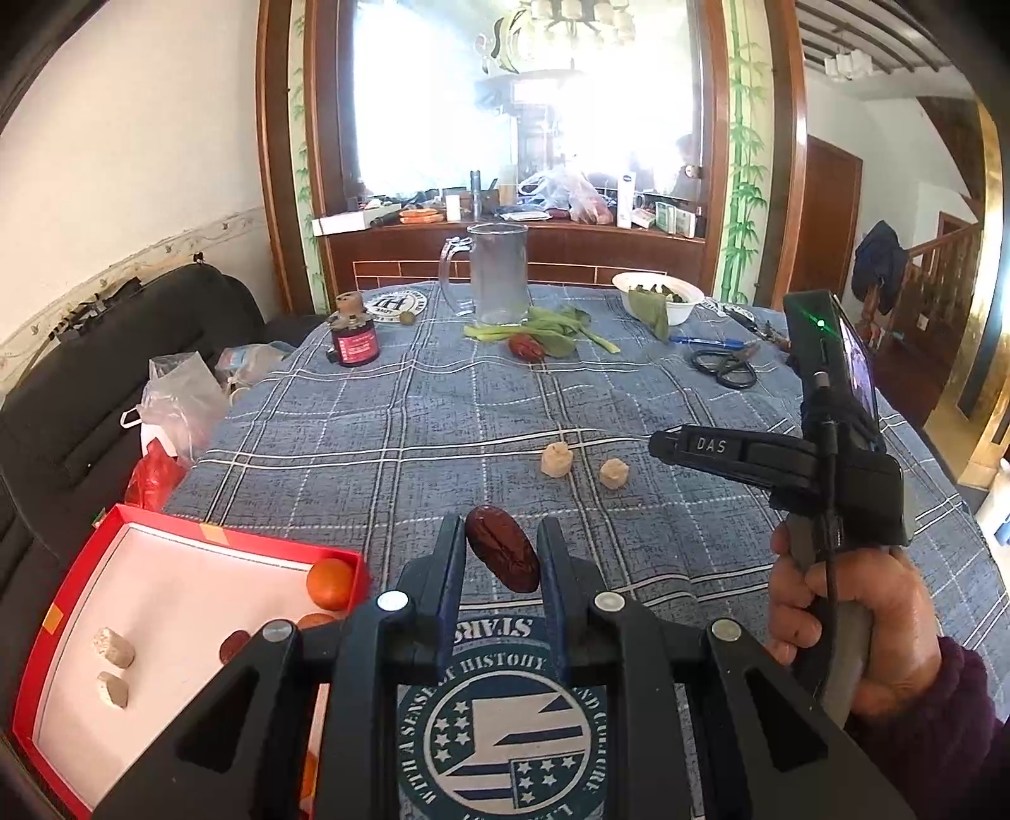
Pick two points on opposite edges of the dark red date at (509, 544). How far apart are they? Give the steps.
True size: about 1.6 cm
Edge pixels: (486, 566), (524, 531)
Apparent size = sqrt((524 - 486)^2 + (566 - 531)^2) = 52 px
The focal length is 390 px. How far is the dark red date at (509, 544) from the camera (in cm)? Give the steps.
Distance = focal length * true size / apparent size = 390 * 1.6 / 52 = 12.0 cm
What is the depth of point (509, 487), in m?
0.299
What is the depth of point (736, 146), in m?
0.762
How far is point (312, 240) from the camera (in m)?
1.256
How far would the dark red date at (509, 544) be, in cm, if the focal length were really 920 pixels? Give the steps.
Distance = focal length * true size / apparent size = 920 * 1.6 / 52 = 28.3 cm
